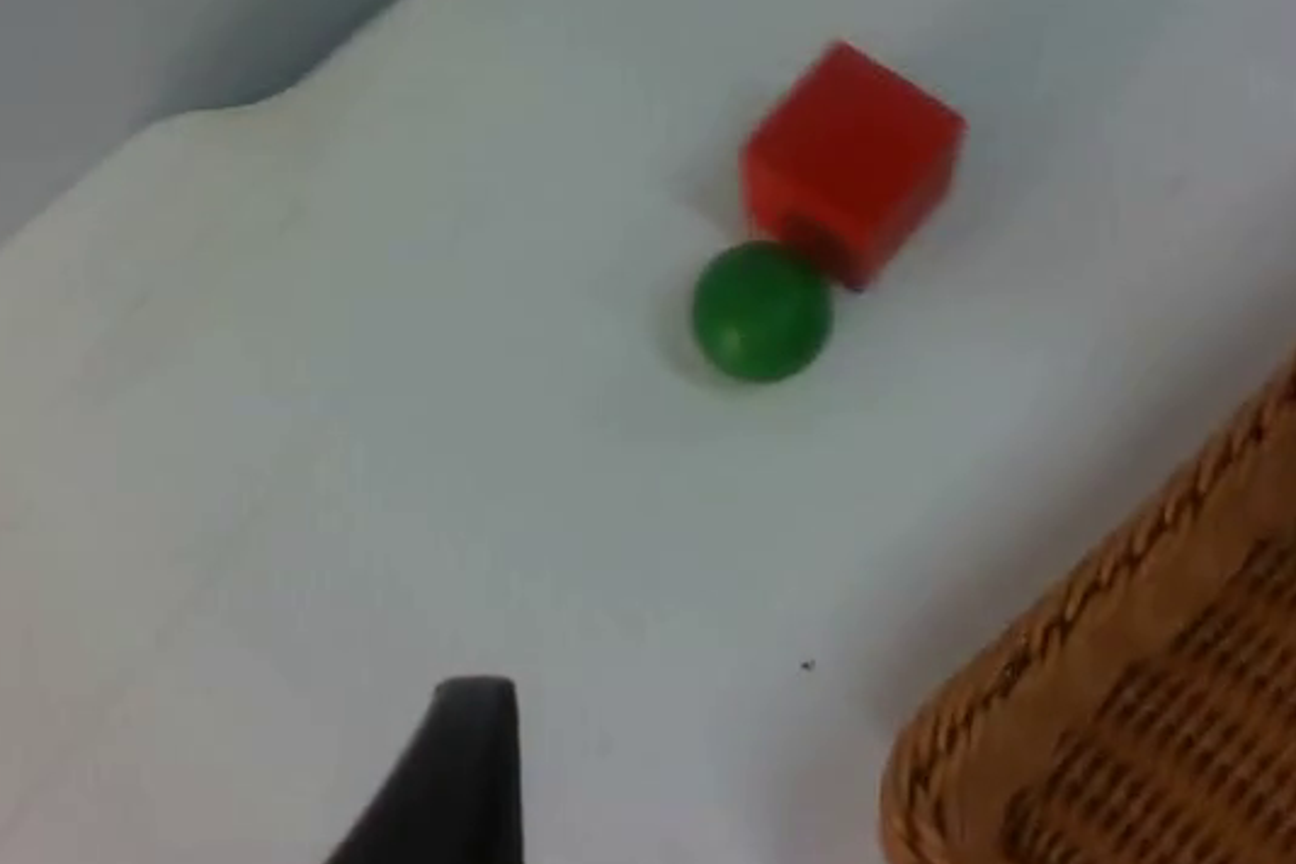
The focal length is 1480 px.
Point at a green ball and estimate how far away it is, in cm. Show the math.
Location: (765, 309)
Opposite edges: (699, 275), (816, 353)
Size in the image = sqrt((816 - 699)^2 + (353 - 275)^2) = 141 px
True size ≈ 4.3 cm
Distance = focal length * true size / size in the image = 1480 * 4.3 / 141 = 45.1 cm
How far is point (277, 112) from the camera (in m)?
0.549
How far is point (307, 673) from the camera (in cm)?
46.5
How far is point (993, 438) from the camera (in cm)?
45.9
